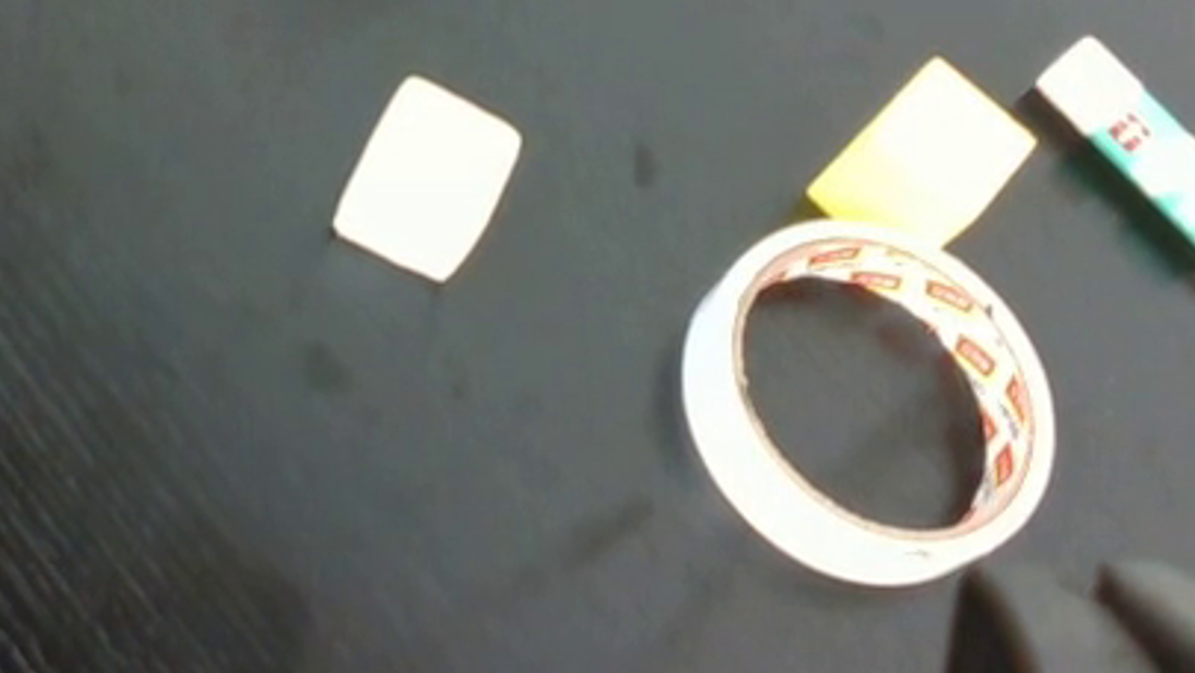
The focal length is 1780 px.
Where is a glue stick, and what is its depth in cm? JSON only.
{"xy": [1087, 84], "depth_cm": 55.1}
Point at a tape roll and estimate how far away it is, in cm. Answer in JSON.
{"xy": [883, 261], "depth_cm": 49.7}
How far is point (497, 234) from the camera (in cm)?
48.2
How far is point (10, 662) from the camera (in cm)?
39.5
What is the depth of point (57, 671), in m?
0.397
